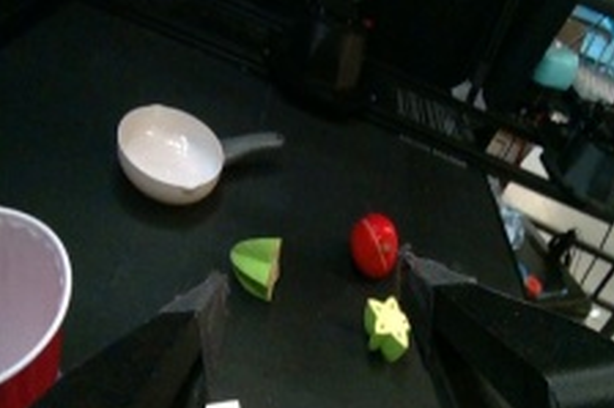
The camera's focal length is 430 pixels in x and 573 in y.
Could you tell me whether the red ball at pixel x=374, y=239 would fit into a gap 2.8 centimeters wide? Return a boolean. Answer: False
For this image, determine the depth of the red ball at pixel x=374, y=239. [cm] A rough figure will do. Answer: 49 centimeters
